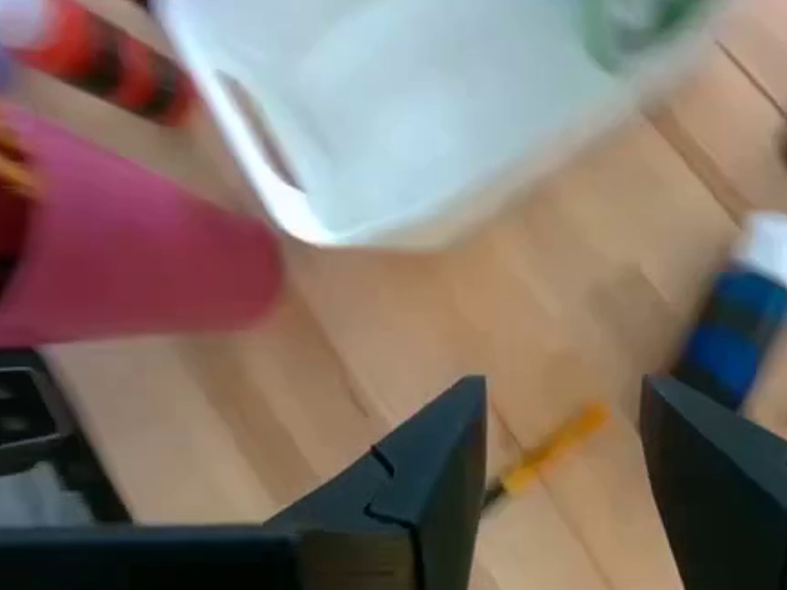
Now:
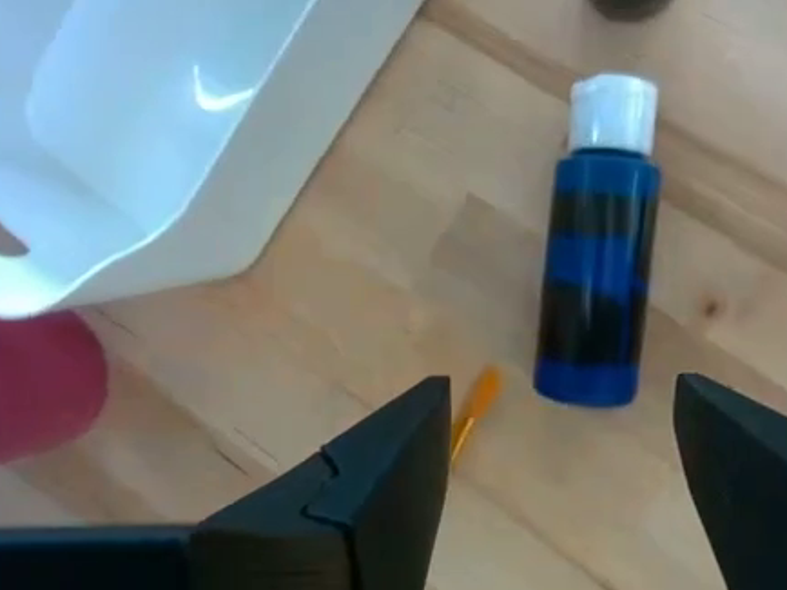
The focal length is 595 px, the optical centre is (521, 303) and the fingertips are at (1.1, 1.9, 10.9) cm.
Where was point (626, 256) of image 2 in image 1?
[745, 360]
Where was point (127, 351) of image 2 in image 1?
[302, 278]
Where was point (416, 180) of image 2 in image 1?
[594, 237]
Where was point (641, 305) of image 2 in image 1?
[741, 400]
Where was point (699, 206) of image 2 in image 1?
out of view
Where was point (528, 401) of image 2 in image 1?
[625, 442]
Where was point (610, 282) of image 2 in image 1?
[731, 376]
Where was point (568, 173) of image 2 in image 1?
[725, 284]
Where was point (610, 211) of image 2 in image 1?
[745, 322]
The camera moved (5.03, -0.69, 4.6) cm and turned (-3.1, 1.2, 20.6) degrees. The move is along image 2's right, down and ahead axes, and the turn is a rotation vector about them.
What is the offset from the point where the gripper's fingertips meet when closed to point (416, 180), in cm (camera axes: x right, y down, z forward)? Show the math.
Same point in image 1: (594, 237)
Lens distortion: small
With the camera's turn undone = (594, 237) rotated by (3.1, -1.2, -20.6) degrees = (548, 186)
Shift in x = 548 - 416 = 132 px
Pixels from centre = 548 - 521 = 27 px
Depth = (focal length * move right - pixels from centre * move ahead) / shift = (595 * 5.03 - 27 * 4.6) / 132 = (2992.85 - 124.2) / 132 = 2868.65 / 132 = 21.7 cm
Right of the camera = (x - centre x) * depth / focal length = (416 - 521) * 21.7 / 595 = -3.8 cm
Down from the camera = (y - centre y) * depth / focal length = (180 - 303) * 21.7 / 595 = -4.5 cm
Offset = (right, down, depth) - fingertips = (-3.8, -4.5, 21.7) - (1.1, 1.9, 10.9) = (-4.9, -6.4, 10.8) cm
Between the fingers? no
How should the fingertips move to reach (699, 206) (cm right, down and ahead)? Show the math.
Same point in image 1: out of view, so can't triangulate
Depth: about 19.8 cm
Right of the camera = (x - centre x) * depth / focal length = (699 - 521) * 19.8 / 595 = 5.9 cm
Down from the camera = (y - centre y) * depth / focal length = (206 - 303) * 19.8 / 595 = -3.2 cm
Offset = (right, down, depth) - fingertips = (5.9, -3.2, 19.8) - (1.1, 1.9, 10.9) = (4.8, -5.1, 8.9) cm
Between the fingers? no
